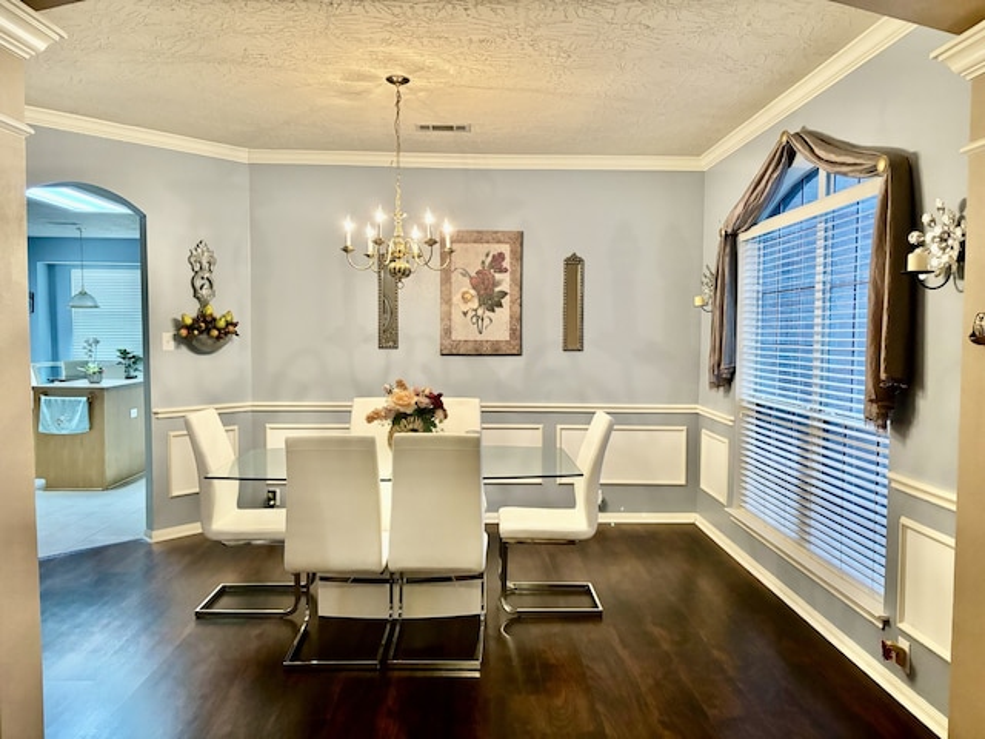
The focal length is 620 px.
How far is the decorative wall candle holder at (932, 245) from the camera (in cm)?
214.8
